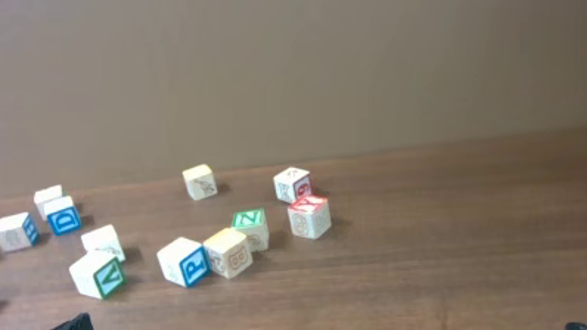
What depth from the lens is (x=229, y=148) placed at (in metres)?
0.651

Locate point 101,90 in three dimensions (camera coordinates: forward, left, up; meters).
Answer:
(0.628, 0.244, 0.095)

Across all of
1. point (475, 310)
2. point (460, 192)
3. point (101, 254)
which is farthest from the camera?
point (460, 192)

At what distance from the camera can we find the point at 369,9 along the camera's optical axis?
556 mm

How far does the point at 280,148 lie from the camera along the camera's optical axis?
0.645 m

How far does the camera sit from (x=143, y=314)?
41.0 centimetres

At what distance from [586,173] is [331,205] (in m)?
0.276

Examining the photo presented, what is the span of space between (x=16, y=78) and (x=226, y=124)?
269 millimetres

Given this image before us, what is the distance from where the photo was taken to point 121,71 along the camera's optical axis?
61.5 centimetres

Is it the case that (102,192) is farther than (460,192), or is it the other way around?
(102,192)

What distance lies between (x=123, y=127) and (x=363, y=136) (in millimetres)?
318

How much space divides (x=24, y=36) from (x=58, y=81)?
64 millimetres

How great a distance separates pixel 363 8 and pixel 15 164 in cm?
51.5

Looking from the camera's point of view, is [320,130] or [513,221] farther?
[320,130]

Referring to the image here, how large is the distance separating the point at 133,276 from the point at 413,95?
384 millimetres

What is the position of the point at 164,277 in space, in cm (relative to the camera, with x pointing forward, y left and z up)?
(45.2, 11.9, -10.5)

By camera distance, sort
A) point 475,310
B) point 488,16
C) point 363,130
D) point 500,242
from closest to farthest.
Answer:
point 475,310 → point 500,242 → point 488,16 → point 363,130

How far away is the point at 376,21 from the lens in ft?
1.842

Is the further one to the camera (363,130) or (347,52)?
(363,130)

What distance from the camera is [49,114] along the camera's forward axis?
648 millimetres

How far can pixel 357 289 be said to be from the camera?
0.389 meters

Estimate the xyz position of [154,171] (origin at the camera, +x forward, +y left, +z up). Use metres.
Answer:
(0.676, 0.191, -0.009)

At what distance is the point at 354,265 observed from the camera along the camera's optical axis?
1.366 ft
